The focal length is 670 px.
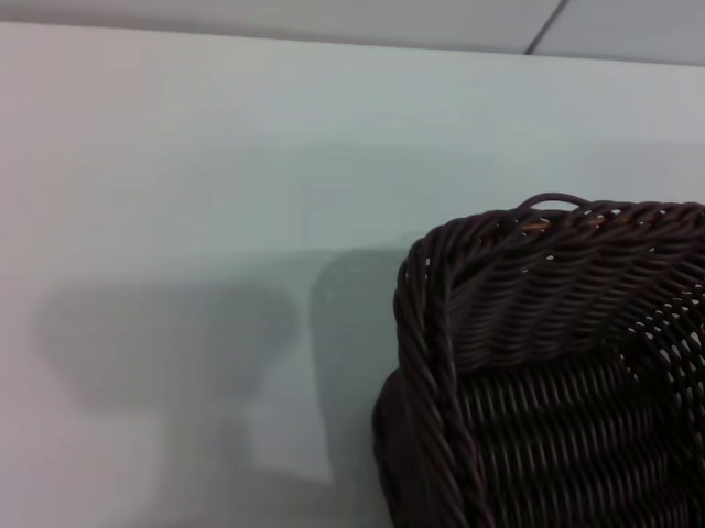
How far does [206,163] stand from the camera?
42.2cm

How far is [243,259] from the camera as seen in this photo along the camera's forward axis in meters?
0.40

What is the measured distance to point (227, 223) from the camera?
1.340 feet

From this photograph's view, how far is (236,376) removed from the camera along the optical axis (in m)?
0.38
